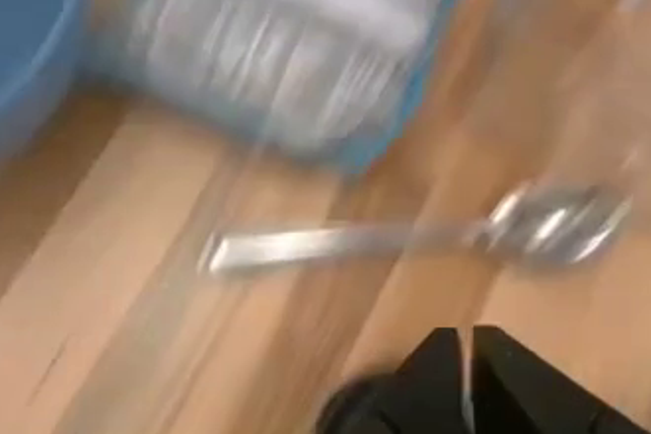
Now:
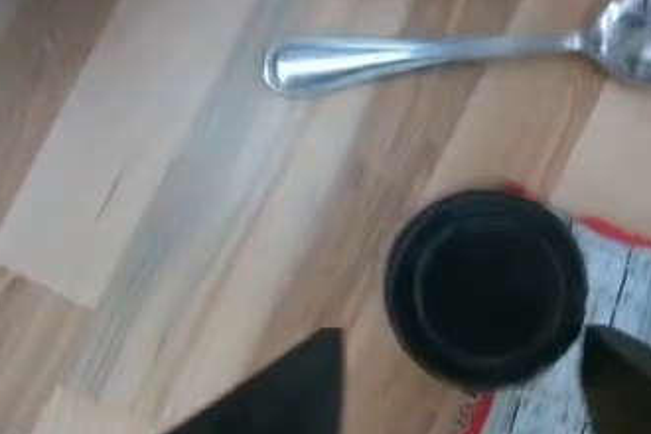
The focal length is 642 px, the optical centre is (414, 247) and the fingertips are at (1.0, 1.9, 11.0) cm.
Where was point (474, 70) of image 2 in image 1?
[390, 256]
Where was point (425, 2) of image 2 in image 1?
[345, 202]
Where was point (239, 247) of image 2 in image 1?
[172, 418]
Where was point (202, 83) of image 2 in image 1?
[144, 269]
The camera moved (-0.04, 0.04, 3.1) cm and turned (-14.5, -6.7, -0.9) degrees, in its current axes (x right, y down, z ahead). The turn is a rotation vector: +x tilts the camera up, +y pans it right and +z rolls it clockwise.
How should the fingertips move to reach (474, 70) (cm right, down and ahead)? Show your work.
Same point in image 1: (390, 256)
Lens distortion: small
Corrected for the turn = (390, 256) rotated by (14.5, 6.7, 0.9) degrees = (467, 90)
Parallax in y = 90 - 70 = 20 px
Pixels from centre = 90 - 247 = -157 px
Depth = (focal length * move down - pixels from centre * move ahead) / parallax = (642 * 0.04 - (-157) * 3.1) / 20 = (25.68 - (-486.7)) / 20 = 512.38 / 20 = 25.6 cm
Right of the camera = (x - centre x) * depth / focal length = (474 - 414) * 25.6 / 642 = 2.4 cm
Down from the camera = (y - centre y) * depth / focal length = (70 - 247) * 25.6 / 642 = -7.1 cm
From the fingertips = (right, down, depth) - fingertips = (2.4, -7.1, 25.6) - (1.0, 1.9, 11.0) = (1.4, -9.0, 14.6) cm
Between the fingers? no
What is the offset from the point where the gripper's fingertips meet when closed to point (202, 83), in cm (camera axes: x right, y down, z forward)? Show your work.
Same point in image 1: (144, 269)
Lens distortion: small
Corrected for the turn = (144, 269) rotated by (14.5, 6.7, 0.9) degrees = (225, 103)
Parallax in x = 225 - 202 = 23 px
Pixels from centre = 225 - 414 = -189 px
Depth = (focal length * move right - pixels from centre * move ahead) / parallax = (642 * (-0.04) - (-189) * 3.1) / 23 = (-25.68 - (-585.9)) / 23 = 560.22 / 23 = 24.4 cm
Right of the camera = (x - centre x) * depth / focal length = (202 - 414) * 24.4 / 642 = -8.1 cm
Down from the camera = (y - centre y) * depth / focal length = (83 - 247) * 24.4 / 642 = -6.2 cm
From the fingertips = (right, down, depth) - fingertips = (-8.1, -6.2, 24.4) - (1.0, 1.9, 11.0) = (-9.1, -8.1, 13.4) cm
Between the fingers? no
